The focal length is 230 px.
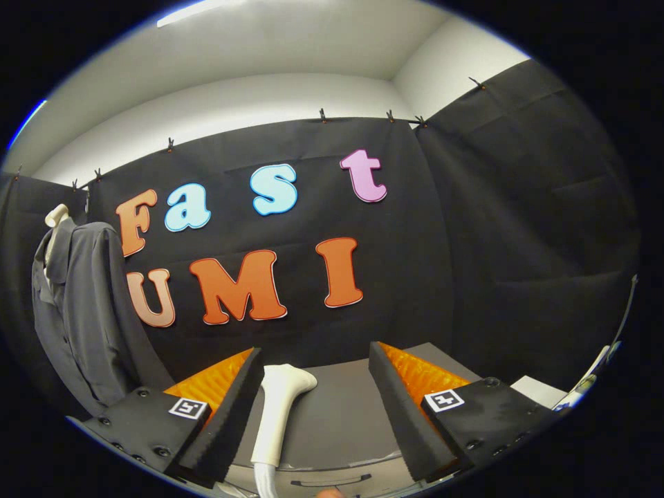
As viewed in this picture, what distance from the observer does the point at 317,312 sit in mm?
930

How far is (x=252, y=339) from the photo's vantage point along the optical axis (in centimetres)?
86.4

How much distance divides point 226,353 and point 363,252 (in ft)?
2.680

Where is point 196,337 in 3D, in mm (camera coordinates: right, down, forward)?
(-602, 457, 812)

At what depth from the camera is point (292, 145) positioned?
3.171 ft

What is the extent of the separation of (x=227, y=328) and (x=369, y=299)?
0.645m

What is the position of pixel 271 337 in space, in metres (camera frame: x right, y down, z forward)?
(-0.256, 0.439, 0.881)

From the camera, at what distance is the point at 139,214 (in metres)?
0.799

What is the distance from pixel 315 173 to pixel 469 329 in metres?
1.140

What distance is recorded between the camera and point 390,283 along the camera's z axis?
100.6 centimetres

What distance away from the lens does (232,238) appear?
0.878m

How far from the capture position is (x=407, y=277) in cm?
102.1

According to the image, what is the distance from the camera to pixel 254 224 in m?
0.900

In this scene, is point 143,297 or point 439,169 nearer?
point 143,297

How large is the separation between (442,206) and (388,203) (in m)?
0.311

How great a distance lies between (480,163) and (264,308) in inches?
47.03

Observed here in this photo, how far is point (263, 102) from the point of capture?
1.004 metres

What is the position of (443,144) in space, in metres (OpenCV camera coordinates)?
(0.601, -0.636, 0.981)

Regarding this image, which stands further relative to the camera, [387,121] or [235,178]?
[387,121]

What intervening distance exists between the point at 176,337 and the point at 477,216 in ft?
4.980

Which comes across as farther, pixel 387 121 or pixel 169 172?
pixel 387 121
